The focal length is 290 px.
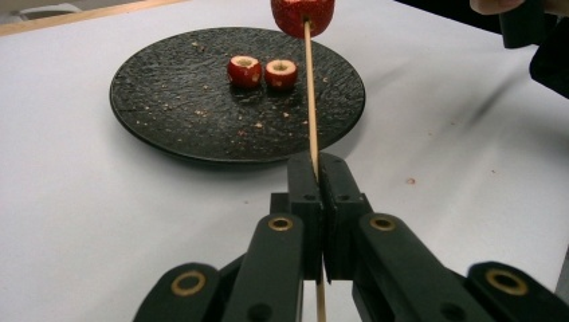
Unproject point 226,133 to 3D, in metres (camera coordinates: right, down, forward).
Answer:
(-0.043, -0.020, 0.213)

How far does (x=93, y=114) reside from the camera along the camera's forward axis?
23.5 centimetres

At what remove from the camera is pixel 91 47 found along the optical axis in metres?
0.31

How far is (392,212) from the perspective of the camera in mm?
190

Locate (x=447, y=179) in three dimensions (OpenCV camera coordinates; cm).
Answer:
(12.1, 1.3, 21.5)

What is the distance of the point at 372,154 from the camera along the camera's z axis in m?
0.23

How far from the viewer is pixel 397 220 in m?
0.07

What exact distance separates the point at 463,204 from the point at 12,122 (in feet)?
1.11

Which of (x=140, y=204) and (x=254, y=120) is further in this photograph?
(x=254, y=120)

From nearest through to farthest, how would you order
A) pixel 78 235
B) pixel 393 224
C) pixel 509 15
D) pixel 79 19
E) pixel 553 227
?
pixel 393 224, pixel 78 235, pixel 553 227, pixel 509 15, pixel 79 19

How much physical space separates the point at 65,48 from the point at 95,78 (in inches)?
3.02

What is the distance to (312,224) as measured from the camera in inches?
3.09

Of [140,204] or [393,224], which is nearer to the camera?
[393,224]

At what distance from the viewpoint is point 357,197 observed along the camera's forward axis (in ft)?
0.25

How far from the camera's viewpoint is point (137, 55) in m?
0.26

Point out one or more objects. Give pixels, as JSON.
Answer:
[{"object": "skewer", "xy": [310, 101]}]

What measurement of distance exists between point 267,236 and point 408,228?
0.03 meters

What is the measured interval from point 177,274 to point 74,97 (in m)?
0.26
